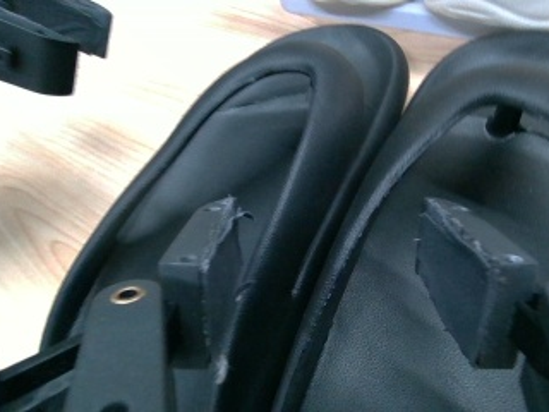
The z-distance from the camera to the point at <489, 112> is 16 centimeters.
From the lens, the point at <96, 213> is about 23 centimeters away.
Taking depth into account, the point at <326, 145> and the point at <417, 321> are 7 centimeters apart.
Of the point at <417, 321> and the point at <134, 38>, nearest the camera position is the point at <417, 321>.
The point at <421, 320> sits 13 centimeters from the camera.
